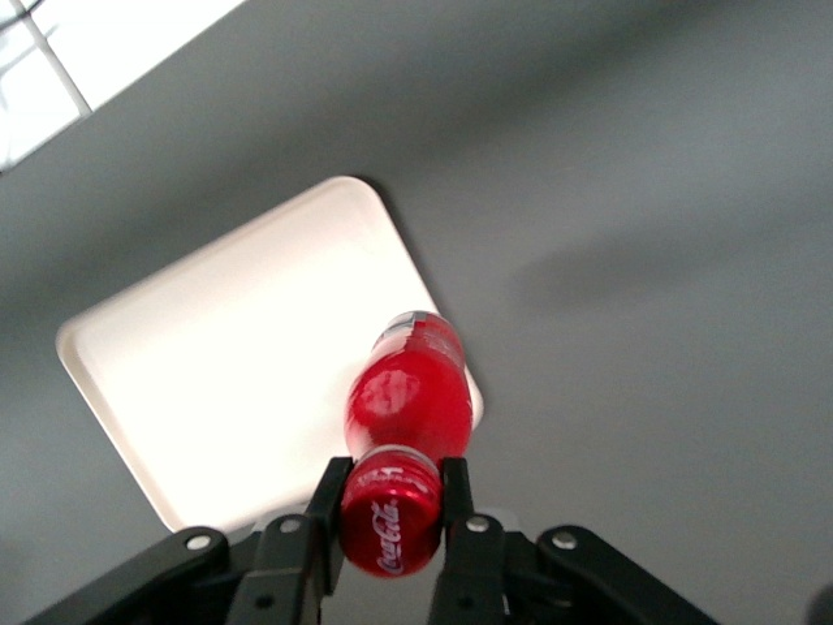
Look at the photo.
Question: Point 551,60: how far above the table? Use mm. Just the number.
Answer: 0

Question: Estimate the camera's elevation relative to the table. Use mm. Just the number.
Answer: 442

